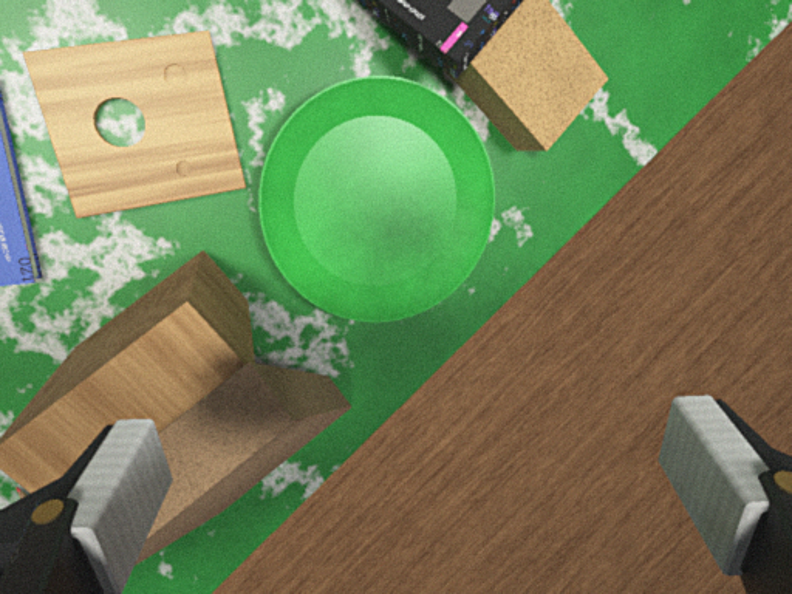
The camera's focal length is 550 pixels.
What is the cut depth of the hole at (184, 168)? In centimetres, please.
0.4cm
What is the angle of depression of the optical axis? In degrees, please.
69°
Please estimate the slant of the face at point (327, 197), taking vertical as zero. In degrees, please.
90°
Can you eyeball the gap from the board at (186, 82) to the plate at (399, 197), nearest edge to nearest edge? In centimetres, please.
1.3cm
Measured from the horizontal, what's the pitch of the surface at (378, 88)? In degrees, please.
36°
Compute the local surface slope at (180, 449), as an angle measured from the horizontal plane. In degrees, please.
30°
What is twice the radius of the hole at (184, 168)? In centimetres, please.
1.0cm
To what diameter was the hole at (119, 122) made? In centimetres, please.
2.9cm
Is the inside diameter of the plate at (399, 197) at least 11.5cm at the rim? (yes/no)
Yes
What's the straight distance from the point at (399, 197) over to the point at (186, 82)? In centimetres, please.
15.6cm
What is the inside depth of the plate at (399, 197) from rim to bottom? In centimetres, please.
1.5cm
